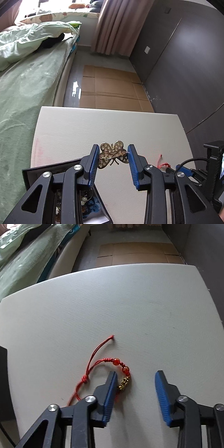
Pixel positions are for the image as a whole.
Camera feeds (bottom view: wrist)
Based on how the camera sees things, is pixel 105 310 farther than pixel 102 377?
Yes

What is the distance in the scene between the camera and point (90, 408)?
0.069 meters

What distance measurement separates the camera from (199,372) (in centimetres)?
10.5

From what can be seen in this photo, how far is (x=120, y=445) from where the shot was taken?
9.4 centimetres

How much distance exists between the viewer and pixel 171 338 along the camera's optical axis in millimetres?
125

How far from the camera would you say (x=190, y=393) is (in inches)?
3.93

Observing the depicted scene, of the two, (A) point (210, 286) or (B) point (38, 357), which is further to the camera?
(A) point (210, 286)

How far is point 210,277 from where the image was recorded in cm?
47.8

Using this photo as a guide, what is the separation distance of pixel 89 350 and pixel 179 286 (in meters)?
0.143

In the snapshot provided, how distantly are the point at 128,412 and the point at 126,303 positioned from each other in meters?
0.121

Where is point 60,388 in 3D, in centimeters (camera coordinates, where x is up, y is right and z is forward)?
(-5.7, -6.0, 12.8)

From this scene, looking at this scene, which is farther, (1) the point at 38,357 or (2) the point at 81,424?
(1) the point at 38,357

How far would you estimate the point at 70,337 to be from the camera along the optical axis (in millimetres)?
148

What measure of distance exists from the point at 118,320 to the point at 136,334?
26 mm

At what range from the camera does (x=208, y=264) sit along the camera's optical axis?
1.518ft

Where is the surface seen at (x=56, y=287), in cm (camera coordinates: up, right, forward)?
(7.9, -9.4, 18.9)

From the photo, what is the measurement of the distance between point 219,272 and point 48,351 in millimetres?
709
